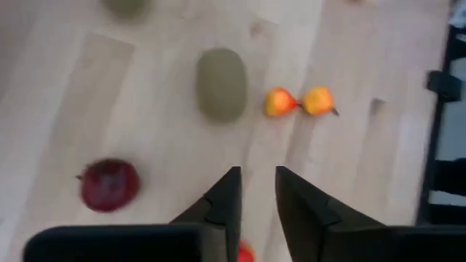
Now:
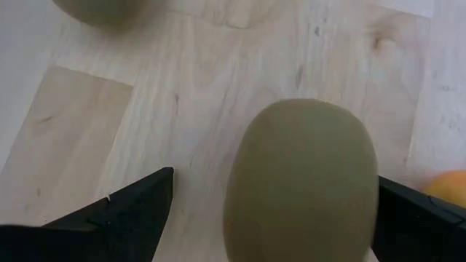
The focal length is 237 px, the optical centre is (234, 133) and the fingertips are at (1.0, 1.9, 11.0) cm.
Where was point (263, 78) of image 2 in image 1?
[198, 45]
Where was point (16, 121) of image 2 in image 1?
[70, 62]
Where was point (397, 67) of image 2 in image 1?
[262, 46]
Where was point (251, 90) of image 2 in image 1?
[192, 50]
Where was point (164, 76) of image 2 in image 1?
[149, 42]
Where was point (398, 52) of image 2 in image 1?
[263, 39]
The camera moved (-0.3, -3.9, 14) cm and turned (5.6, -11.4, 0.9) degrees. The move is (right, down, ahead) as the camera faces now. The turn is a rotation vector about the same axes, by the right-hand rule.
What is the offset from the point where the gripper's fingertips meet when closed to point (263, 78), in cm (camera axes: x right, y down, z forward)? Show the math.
Same point in image 1: (198, 45)
Lens distortion: small, but the shift is too small to rely on once the turn is undone
Depth ≈ 11.9 cm
Right of the camera = (x - centre x) · depth / focal length = (263 - 234) · 11.9 / 237 = 1.5 cm
Down from the camera = (y - centre y) · depth / focal length = (78 - 133) · 11.9 / 237 = -2.8 cm
From the fingertips = (right, down, depth) - fingertips = (1.5, -2.8, 11.9) - (1.0, 1.9, 11.0) = (0.5, -4.7, 0.9) cm
Would the fingertips close on that exact spot? no
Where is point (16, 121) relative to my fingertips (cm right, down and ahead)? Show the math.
Same point in image 1: (70, 62)
Lens distortion: small
Corrected for the turn = (70, 62) rotated by (-5.6, 11.4, -0.9) degrees = (134, 95)
Disparity in x = 134 - 16 = 118 px
Pixels from centre = 134 - 234 = -100 px
Depth = (focal length · move right - pixels from centre · move ahead) / disparity = (237 · (-0.3) - (-100) · 14) / 118 = (-71.1 - (-1400)) / 118 = 1328.9 / 118 = 11.3 cm
Right of the camera ≈ -10.6 cm
Down from the camera ≈ -0.6 cm
From the fingertips = (right, down, depth) - fingertips = (-10.6, -0.6, 11.3) - (1.0, 1.9, 11.0) = (-11.6, -2.5, 0.3) cm
Would the fingertips close on that exact spot? no
